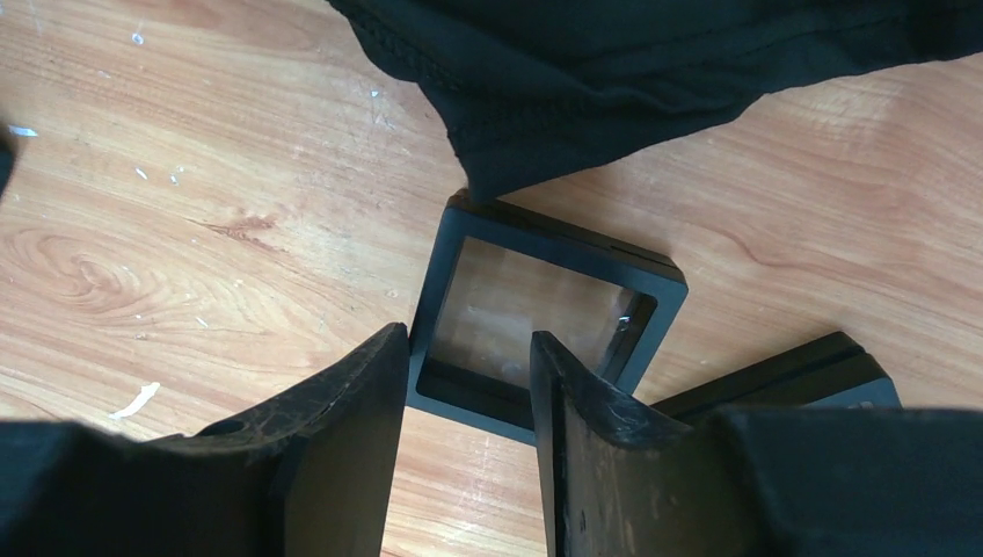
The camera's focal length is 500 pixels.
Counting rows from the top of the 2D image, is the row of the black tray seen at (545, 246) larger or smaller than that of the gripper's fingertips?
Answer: The row number is smaller for the black tray seen at (545, 246).
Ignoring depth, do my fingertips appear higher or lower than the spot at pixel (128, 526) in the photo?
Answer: In the photo, the fingertips appear higher than the spot at pixel (128, 526).
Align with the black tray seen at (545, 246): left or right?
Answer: Going by the photo, right.
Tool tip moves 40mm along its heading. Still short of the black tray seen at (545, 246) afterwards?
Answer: Nope.
